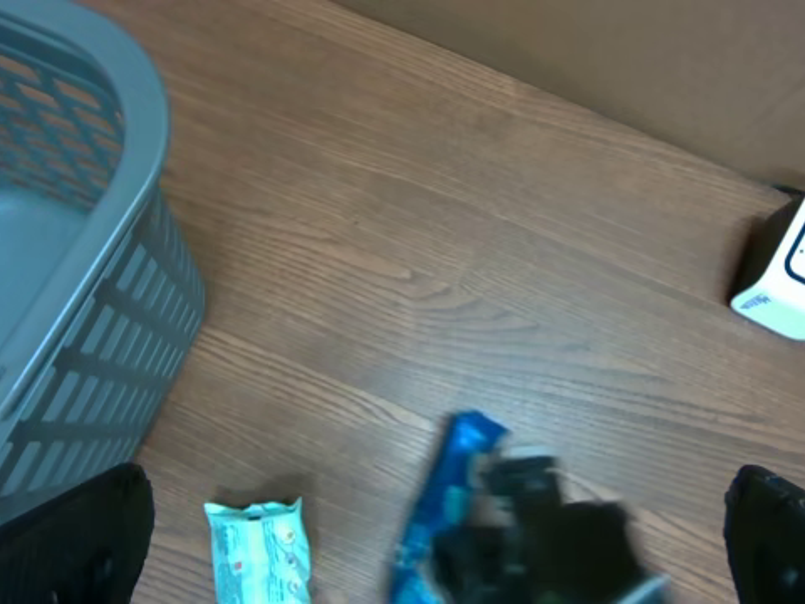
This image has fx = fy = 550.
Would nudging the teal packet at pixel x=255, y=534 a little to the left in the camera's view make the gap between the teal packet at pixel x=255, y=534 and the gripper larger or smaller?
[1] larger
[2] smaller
[1]
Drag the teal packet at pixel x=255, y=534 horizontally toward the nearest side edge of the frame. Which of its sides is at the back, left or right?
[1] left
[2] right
[2]
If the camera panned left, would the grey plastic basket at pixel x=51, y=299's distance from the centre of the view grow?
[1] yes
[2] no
[2]
